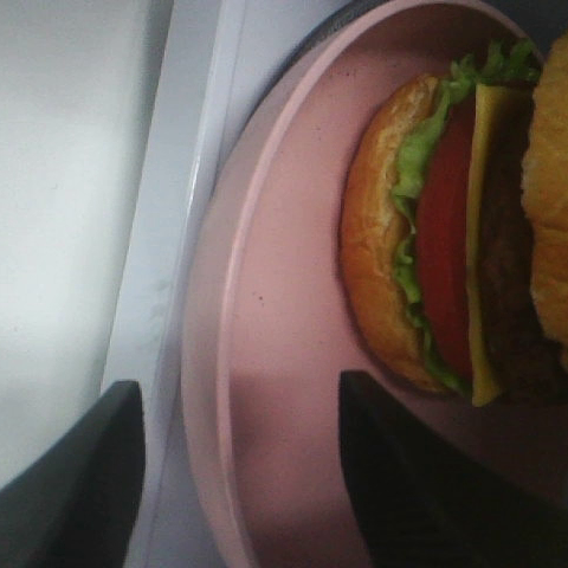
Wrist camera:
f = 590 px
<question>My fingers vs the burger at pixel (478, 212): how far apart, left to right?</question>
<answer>6.0 centimetres to the right to line up with the burger at pixel (478, 212).</answer>
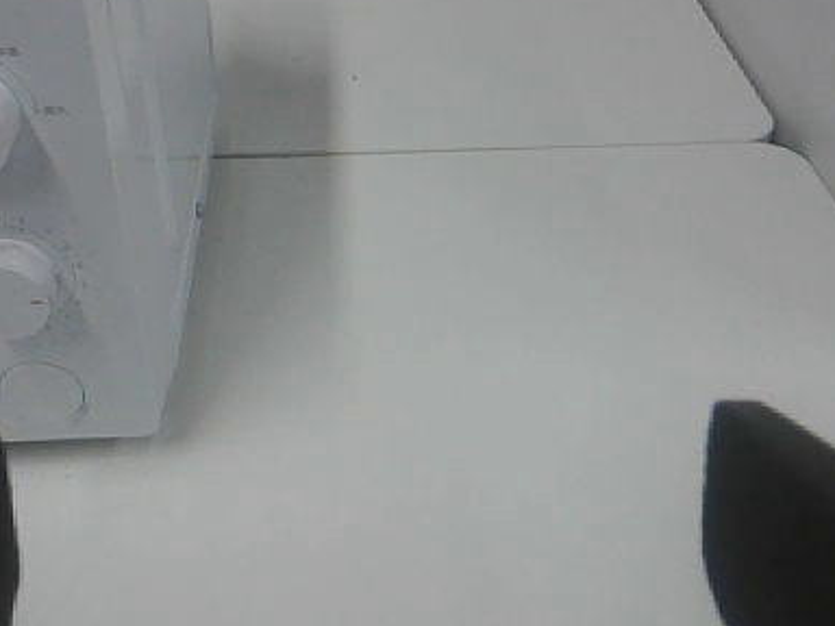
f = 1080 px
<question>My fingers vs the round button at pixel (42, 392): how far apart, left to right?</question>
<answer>12.4 centimetres to the left to line up with the round button at pixel (42, 392).</answer>
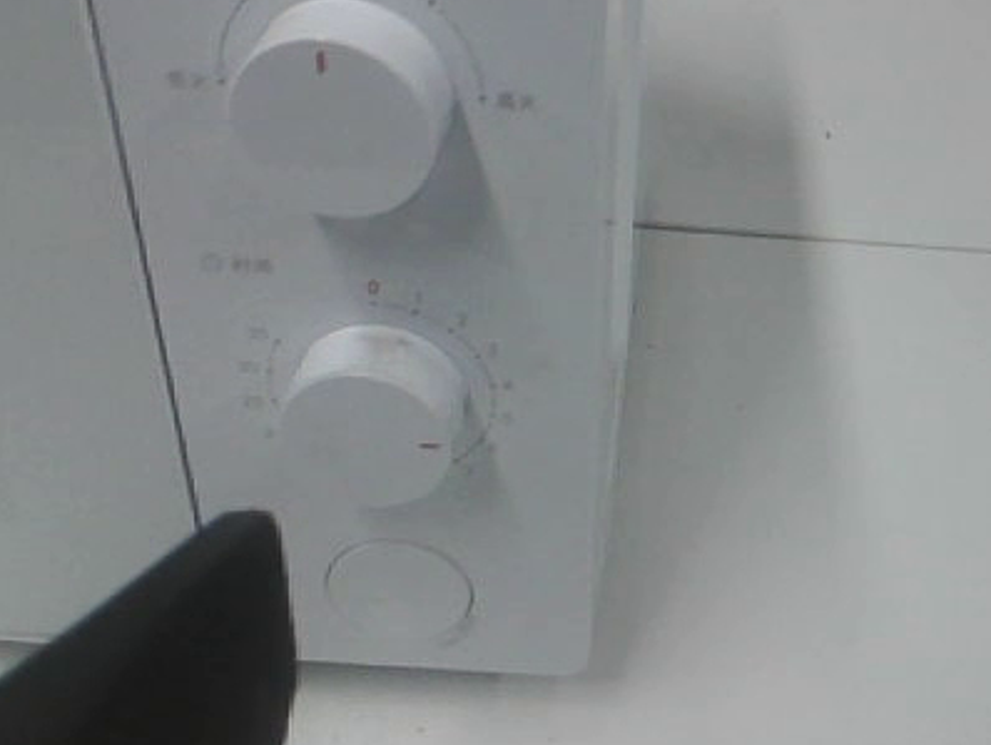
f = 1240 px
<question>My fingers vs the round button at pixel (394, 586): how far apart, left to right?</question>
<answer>6.9 centimetres to the left to line up with the round button at pixel (394, 586).</answer>
